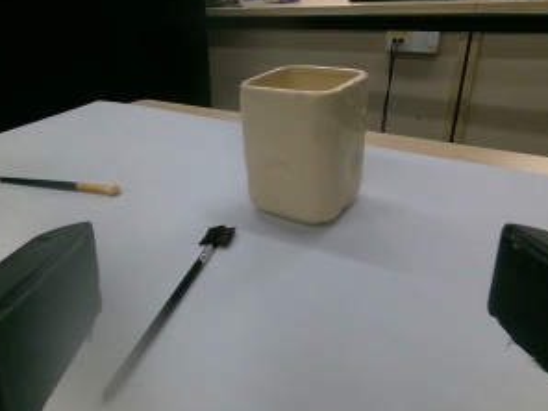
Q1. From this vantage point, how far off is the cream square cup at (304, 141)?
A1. 11.4 inches

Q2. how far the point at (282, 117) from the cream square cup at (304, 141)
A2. 0.9 inches

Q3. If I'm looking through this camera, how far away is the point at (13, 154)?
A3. 19.9 inches

